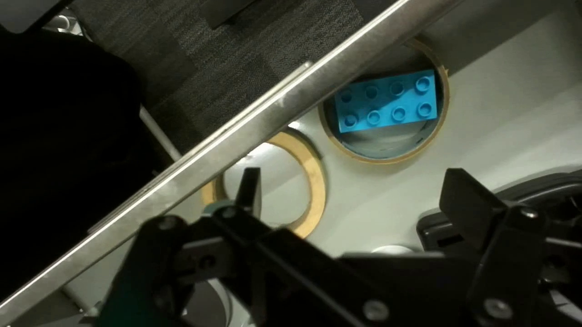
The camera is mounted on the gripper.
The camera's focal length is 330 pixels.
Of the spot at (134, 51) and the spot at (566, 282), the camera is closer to the spot at (566, 282).
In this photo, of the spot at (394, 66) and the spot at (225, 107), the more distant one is the spot at (225, 107).
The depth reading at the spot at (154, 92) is 123cm.
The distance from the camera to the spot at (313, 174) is 24cm.
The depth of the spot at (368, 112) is 22cm.
